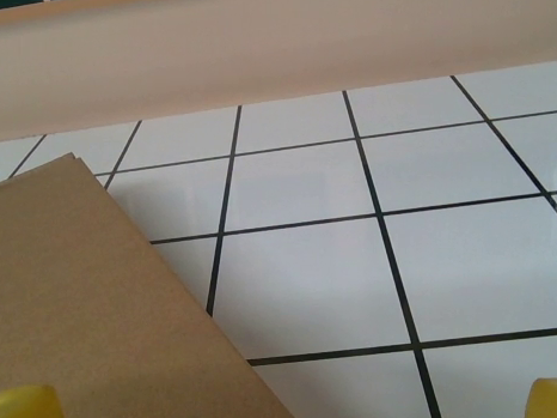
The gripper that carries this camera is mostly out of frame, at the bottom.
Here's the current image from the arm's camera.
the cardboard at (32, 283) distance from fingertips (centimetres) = 15.7
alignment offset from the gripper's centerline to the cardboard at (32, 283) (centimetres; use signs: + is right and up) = [-11.1, -3.8]
